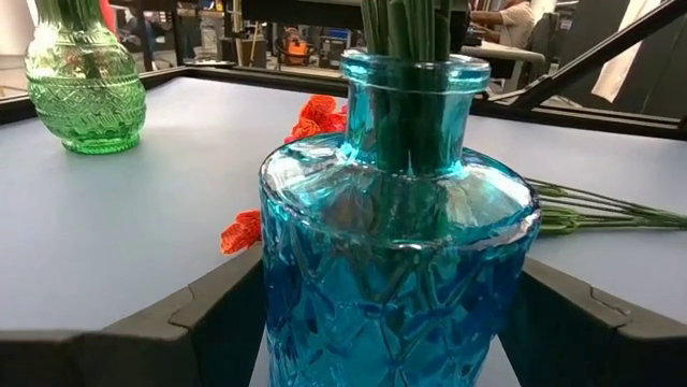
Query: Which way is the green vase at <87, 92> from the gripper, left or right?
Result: left
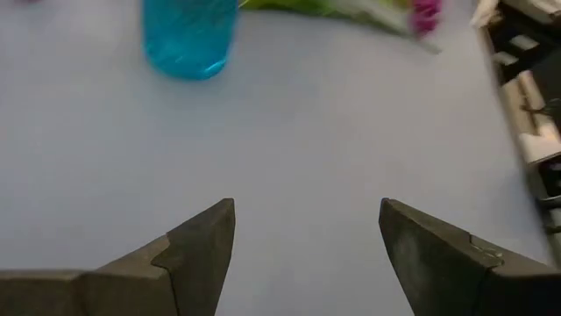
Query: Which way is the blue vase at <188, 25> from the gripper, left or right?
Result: left
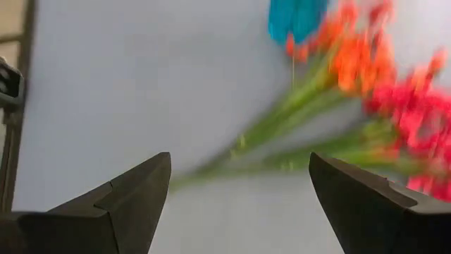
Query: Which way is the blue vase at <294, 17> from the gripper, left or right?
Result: right
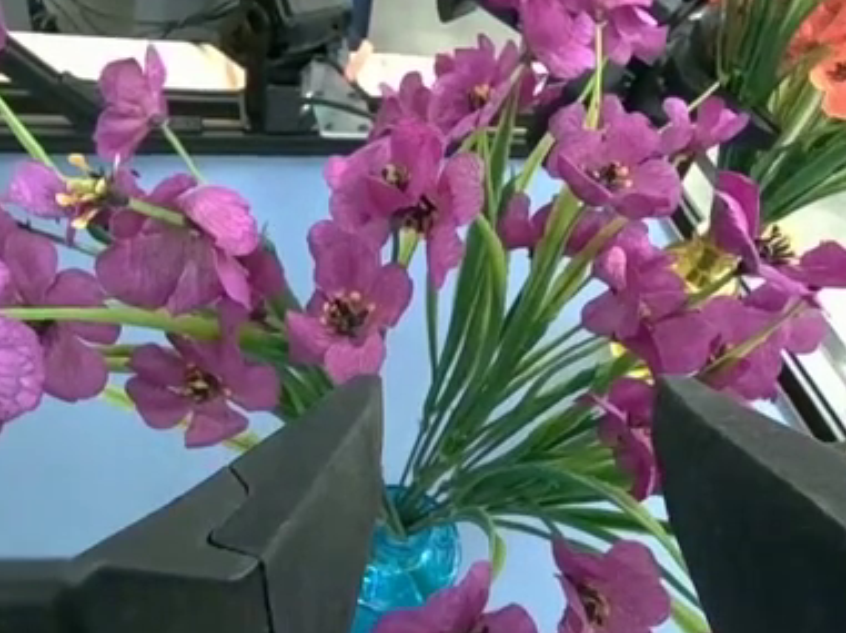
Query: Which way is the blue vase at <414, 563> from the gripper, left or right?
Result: left
